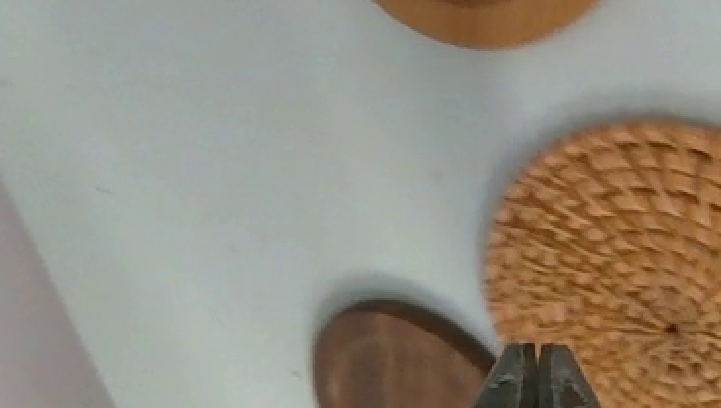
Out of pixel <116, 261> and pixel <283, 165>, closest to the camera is pixel <283, 165>.
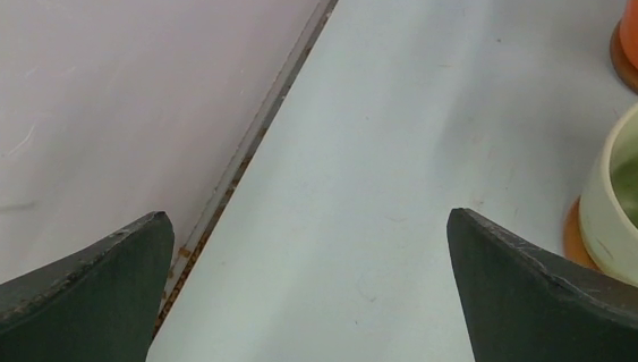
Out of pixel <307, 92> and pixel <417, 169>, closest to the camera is pixel <417, 169>.
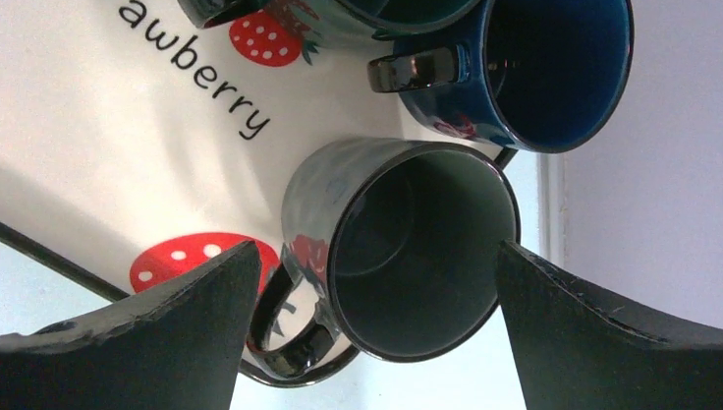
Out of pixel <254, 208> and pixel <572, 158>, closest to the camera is pixel <254, 208>.
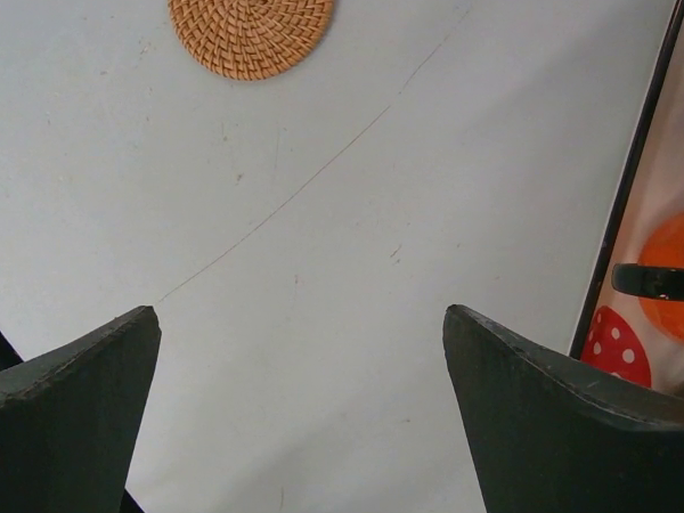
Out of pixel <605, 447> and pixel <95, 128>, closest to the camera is pixel <605, 447>.
